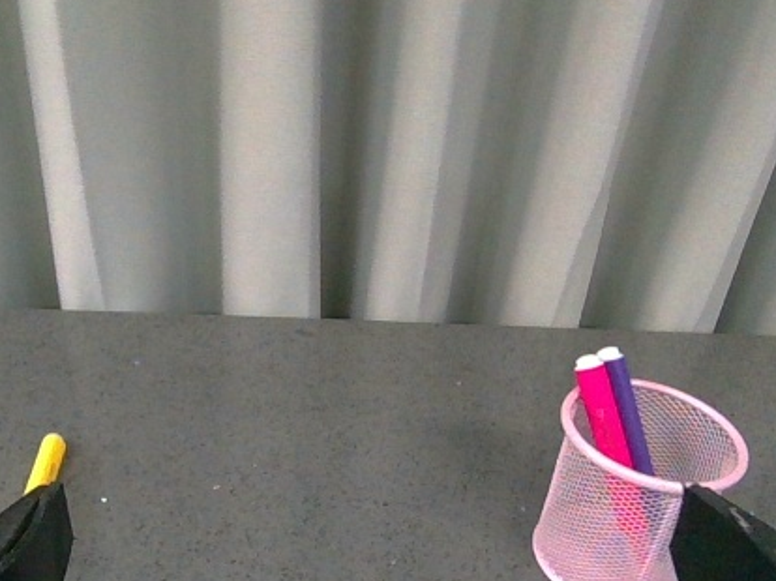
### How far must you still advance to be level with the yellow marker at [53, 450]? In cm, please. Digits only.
30.7

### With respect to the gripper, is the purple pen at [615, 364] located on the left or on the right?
right

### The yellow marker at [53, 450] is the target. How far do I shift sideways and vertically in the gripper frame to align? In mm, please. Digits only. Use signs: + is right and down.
[-163, 221]

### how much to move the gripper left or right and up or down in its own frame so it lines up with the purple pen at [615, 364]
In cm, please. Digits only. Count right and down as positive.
[15.6, 12.5]

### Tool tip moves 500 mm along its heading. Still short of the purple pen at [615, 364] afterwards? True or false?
false

